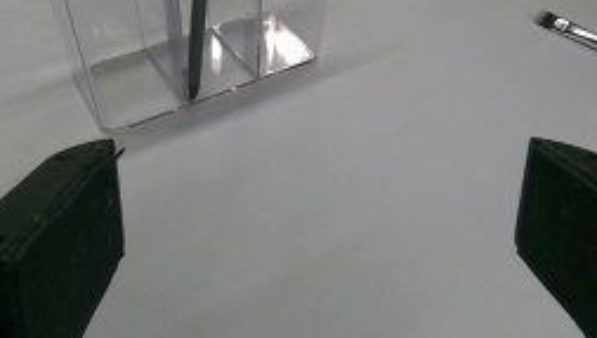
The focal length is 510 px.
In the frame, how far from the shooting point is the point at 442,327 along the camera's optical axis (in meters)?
0.192

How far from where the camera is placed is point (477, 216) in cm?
22.8

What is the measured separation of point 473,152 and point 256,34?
0.120m

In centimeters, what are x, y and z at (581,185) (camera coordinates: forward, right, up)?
(8.1, 4.3, -0.2)

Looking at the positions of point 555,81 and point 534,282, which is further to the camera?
point 555,81

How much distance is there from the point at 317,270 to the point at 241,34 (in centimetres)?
11.8

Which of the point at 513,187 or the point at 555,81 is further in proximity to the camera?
the point at 555,81

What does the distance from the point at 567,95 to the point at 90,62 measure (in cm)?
24.9

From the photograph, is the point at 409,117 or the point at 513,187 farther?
the point at 409,117

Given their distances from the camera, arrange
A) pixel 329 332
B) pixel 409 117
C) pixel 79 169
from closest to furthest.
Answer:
pixel 79 169
pixel 329 332
pixel 409 117

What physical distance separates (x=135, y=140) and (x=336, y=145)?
9.7 centimetres

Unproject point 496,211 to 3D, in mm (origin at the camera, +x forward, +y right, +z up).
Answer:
(230, 86, -18)

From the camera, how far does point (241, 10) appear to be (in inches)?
9.23

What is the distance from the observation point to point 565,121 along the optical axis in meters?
0.273

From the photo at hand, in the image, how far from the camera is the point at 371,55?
300 millimetres

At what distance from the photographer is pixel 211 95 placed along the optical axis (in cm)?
26.1

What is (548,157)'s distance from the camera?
8.7cm

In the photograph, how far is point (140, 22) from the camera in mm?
209

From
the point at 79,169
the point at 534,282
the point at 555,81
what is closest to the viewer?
the point at 79,169

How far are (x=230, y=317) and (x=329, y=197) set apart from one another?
69 mm

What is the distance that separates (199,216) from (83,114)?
0.088 m

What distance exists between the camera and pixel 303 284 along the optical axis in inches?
7.85

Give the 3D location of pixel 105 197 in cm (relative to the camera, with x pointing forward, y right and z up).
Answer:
(8.7, -3.3, -0.5)
